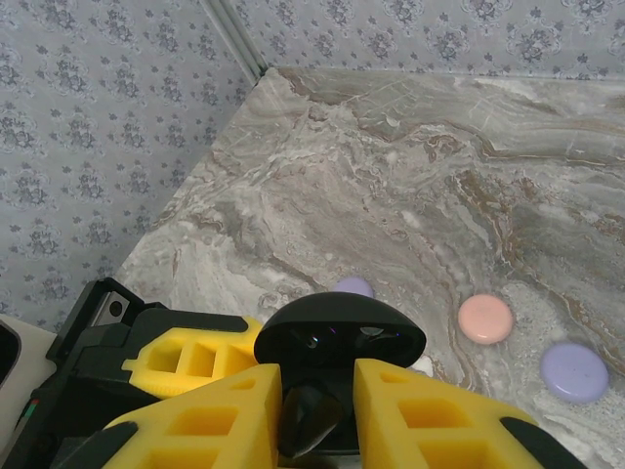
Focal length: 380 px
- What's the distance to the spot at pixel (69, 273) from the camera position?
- 26 in
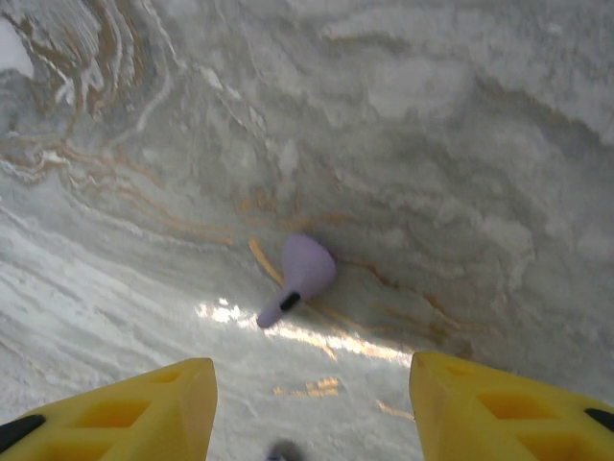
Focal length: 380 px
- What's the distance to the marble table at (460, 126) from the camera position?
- 4 in
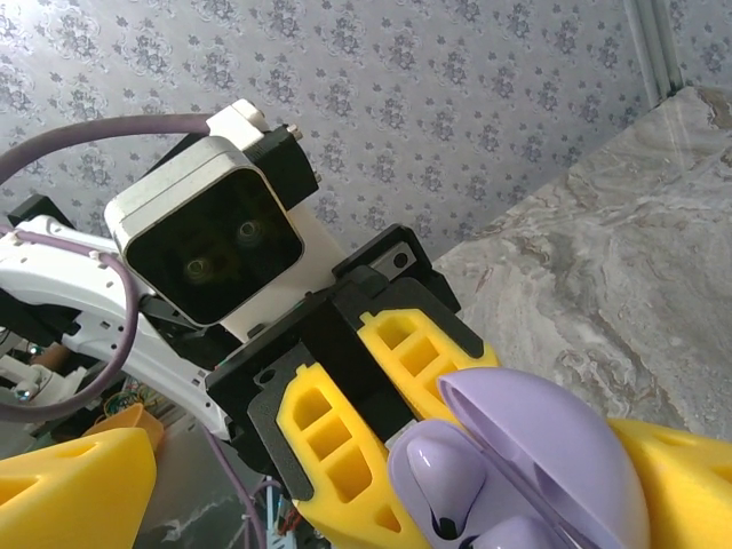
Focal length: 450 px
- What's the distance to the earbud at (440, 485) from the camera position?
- 3 in
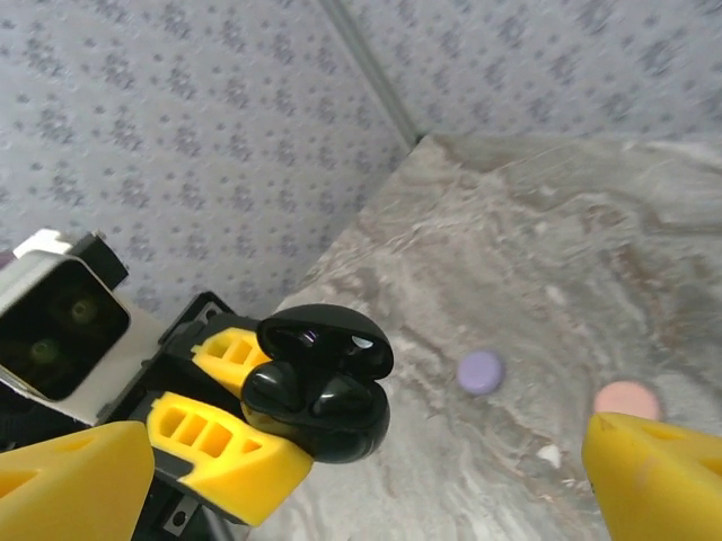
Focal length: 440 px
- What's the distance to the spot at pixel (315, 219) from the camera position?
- 35 in
